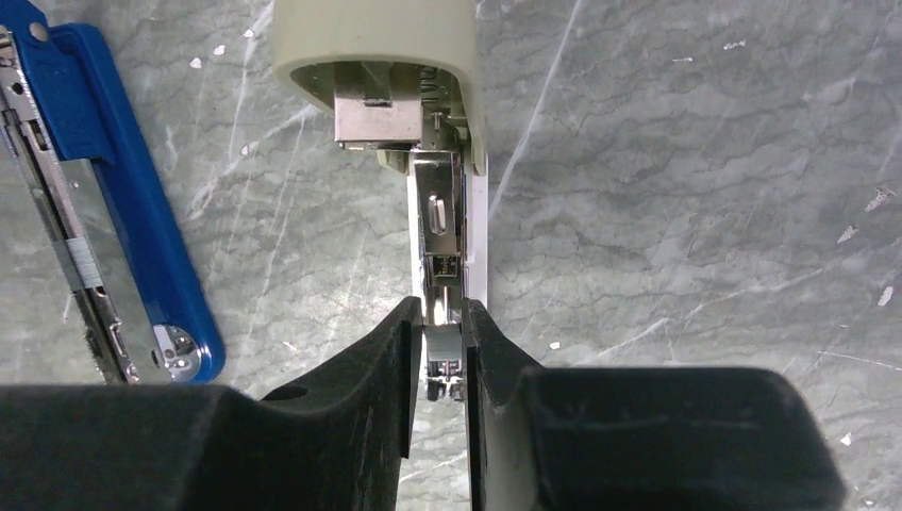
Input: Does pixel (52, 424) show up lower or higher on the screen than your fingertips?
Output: lower
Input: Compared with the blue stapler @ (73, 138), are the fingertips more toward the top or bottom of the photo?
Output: bottom
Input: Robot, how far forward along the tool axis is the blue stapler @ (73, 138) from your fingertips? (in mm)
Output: 53
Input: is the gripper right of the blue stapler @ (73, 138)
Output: yes
